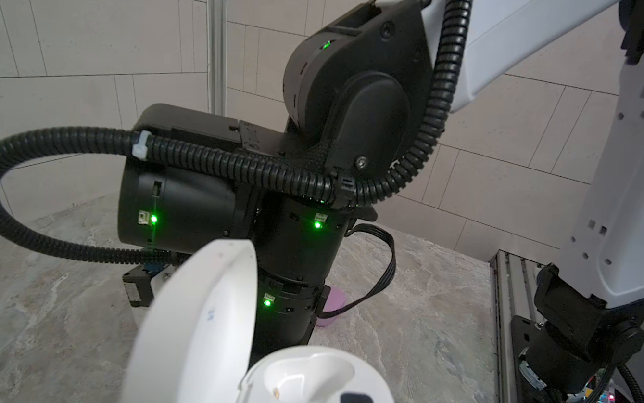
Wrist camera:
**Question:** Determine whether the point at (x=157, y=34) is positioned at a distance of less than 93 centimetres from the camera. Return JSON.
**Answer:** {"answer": true}

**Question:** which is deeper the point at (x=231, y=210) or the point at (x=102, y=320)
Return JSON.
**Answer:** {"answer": "point at (x=102, y=320)"}

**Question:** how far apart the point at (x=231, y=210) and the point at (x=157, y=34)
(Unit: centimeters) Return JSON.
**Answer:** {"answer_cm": 65.6}

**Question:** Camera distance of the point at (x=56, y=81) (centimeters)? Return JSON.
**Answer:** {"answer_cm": 52.8}

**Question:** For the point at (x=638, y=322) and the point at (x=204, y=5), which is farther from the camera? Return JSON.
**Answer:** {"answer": "point at (x=204, y=5)"}

